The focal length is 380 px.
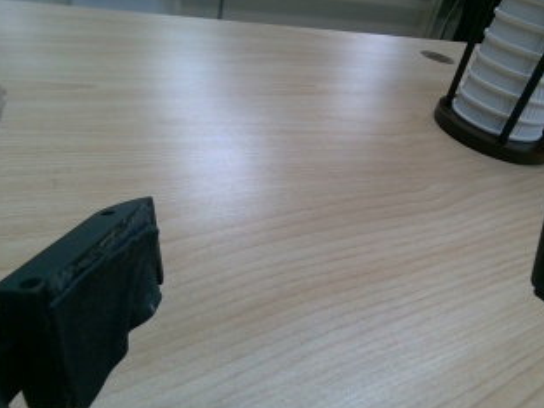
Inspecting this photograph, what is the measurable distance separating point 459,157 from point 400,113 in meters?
0.071

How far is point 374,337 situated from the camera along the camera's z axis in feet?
0.470

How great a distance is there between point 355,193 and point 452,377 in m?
0.111

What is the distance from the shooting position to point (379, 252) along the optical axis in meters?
0.181

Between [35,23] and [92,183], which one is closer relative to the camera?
[92,183]

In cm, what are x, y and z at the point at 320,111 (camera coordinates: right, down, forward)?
(3.9, -7.3, 29.8)

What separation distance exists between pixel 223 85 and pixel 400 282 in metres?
0.214

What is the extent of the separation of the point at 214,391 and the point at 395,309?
0.079 metres

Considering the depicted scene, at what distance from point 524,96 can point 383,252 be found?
0.178m

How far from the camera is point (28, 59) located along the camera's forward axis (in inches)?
11.40

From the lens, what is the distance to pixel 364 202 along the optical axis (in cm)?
21.2

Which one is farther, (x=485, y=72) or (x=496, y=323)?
(x=485, y=72)

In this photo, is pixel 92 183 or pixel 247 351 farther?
pixel 92 183

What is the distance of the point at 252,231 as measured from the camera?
0.181 meters

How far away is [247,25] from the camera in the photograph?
459 mm

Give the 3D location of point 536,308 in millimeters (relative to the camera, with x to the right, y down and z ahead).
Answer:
(124, 49, 165)

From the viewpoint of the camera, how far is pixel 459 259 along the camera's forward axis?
0.606ft

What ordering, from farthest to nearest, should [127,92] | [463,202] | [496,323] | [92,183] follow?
[127,92] → [463,202] → [92,183] → [496,323]

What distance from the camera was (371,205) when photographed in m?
0.210

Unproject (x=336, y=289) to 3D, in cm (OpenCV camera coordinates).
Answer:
(2.8, 3.7, 16.0)

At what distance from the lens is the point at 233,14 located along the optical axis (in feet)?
4.829

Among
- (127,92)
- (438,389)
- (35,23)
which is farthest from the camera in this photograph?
(35,23)

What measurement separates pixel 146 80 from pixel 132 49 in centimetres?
6.6
